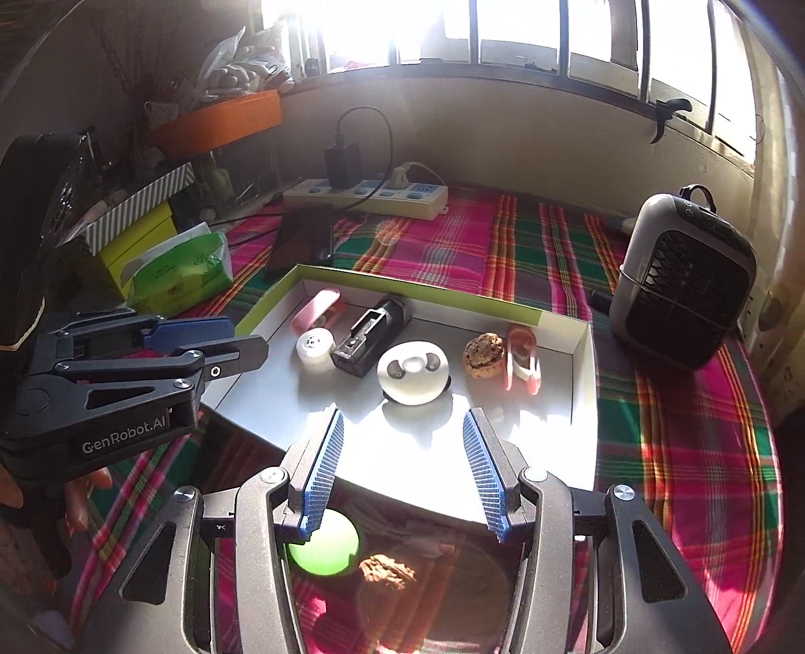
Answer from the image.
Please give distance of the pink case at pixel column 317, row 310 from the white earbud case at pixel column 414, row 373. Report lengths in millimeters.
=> 91 millimeters.
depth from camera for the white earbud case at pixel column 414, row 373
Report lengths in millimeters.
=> 190 millimeters.
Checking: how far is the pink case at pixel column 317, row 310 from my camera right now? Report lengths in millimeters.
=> 229 millimeters.
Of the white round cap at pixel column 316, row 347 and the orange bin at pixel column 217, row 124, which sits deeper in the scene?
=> The orange bin.
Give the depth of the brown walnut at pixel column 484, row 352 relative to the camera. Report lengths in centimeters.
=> 18.7 centimeters.
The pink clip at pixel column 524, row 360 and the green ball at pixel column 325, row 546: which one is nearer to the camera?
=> The green ball.
